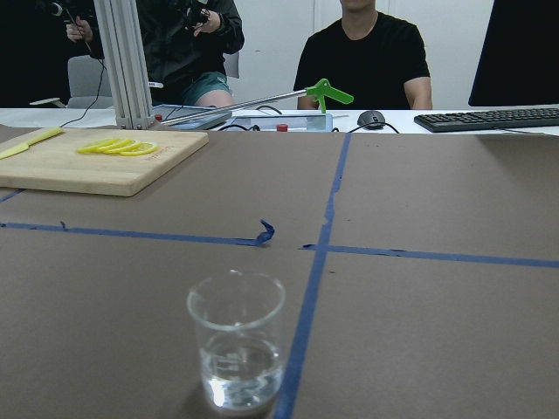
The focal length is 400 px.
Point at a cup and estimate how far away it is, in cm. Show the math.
Location: (236, 307)
Edges: (197, 341), (283, 342)
Size in the image = √((283 - 197)² + (342 - 341)²) = 86 px
Physical size ≈ 4.7 cm
Depth = focal length × physical size / size in the image = 400 × 4.7 / 86 = 21.9 cm
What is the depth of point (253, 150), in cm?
63.9
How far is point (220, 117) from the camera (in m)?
1.222
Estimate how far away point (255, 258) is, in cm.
35.3
